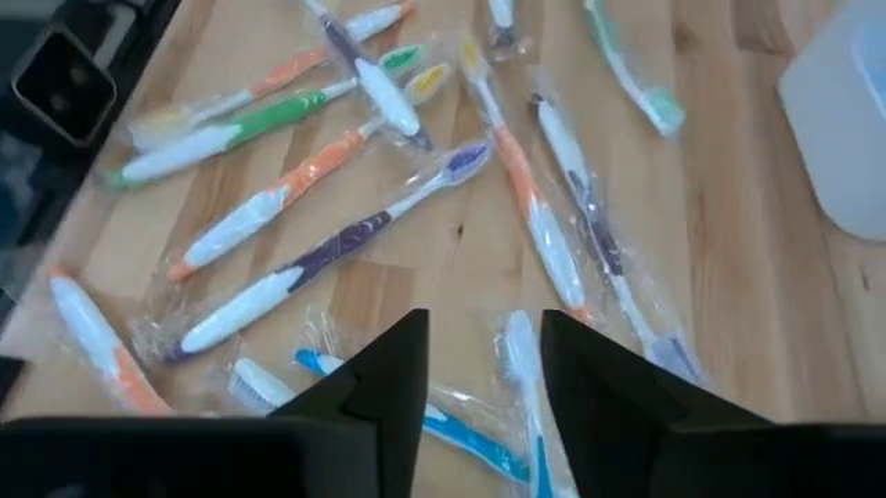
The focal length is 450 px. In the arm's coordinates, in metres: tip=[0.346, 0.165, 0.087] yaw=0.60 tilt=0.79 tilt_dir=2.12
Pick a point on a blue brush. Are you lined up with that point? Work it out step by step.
Blue brush: at (464, 432)
Going straight down, the gripper lands at: (455, 385)
Gap right in the image ≈ 0.003 m
Gap up in the image ≈ -0.020 m
Image right, in the arm's axes = (cos(yaw), sin(yaw)) = (cos(0.60), sin(0.60)) = (0.825, 0.565)
Image up, in the arm's axes = (-sin(yaw), cos(yaw)) = (-0.565, 0.825)
Move = gap right × image right + gap up × image up = 0.003 × (0.825, 0.565) + (-0.020) × (-0.565, 0.825) = (0.014, -0.015) m
Goal = tip + move = (0.346, 0.165) + (0.014, -0.015) = (0.360, 0.150) m
Length of the move = √(0.014² + (-0.015)²) = 0.021 m
Lined up (within 0.02 m)? 0.021 ≥ 0.02, so no
